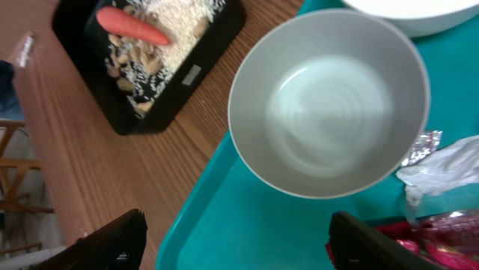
Q: In this gripper-camera view, which is farther from the fingertips: the white bowl at (328, 106) or the black tray at (73, 12)?
A: black tray
Q: As seen in the frame, should the white bowl at (328, 106) be carried up or down to reach the teal tray at (247, 227)?
A: down
Q: Compared to the teal tray at (247, 227), is the white bowl at (328, 106) more to the left or to the right in this photo?
A: right
Q: Relative to the black tray at (73, 12), is the teal tray at (247, 227) farther from or closer to the camera?
A: closer
